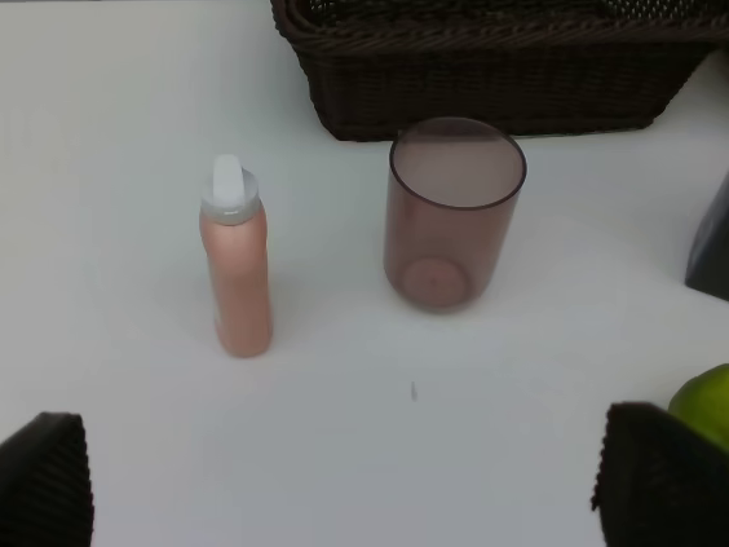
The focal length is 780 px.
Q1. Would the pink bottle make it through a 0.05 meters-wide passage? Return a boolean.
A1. true

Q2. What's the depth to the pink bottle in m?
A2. around 0.381 meters

